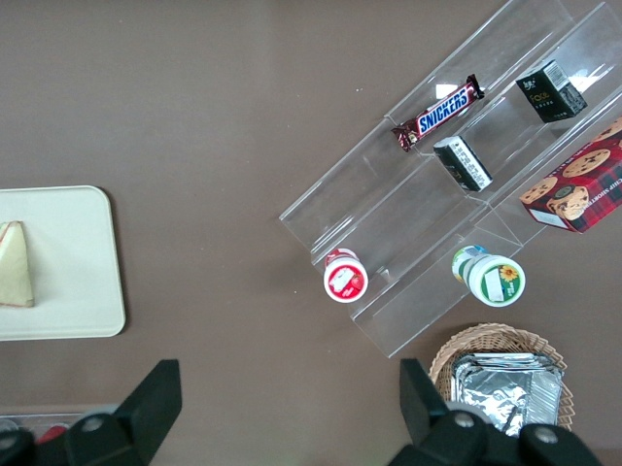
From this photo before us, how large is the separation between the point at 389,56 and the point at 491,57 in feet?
0.49

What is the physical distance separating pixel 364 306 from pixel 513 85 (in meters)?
0.39

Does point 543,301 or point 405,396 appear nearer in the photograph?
point 405,396

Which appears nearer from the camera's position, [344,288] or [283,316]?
[344,288]

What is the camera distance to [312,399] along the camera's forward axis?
677 millimetres

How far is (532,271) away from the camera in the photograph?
2.089ft

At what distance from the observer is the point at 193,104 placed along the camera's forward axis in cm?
59.9

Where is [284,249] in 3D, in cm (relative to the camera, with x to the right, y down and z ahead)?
(-5.4, 3.1, 63.6)

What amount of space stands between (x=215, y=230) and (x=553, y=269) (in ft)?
1.83

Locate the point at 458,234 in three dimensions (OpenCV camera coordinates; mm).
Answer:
(218, 7, 597)

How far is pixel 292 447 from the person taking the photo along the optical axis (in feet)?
2.27

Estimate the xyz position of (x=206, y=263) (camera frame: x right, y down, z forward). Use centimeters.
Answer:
(-18.4, 5.6, 64.3)

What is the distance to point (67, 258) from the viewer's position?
648 millimetres

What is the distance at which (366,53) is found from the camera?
0.58m

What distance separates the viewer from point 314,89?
23.31 inches

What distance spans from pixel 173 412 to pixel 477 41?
2.052 ft

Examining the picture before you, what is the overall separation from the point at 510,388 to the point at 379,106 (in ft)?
1.57

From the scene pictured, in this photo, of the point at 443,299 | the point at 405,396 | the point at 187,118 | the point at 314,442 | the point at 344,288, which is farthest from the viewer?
the point at 314,442

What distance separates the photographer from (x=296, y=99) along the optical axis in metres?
0.59

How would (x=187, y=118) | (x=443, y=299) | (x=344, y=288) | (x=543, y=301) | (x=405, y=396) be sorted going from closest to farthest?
(x=405, y=396) < (x=344, y=288) < (x=443, y=299) < (x=187, y=118) < (x=543, y=301)

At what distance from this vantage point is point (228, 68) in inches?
23.23

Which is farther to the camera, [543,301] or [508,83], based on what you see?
[543,301]

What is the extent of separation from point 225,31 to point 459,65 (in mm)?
352
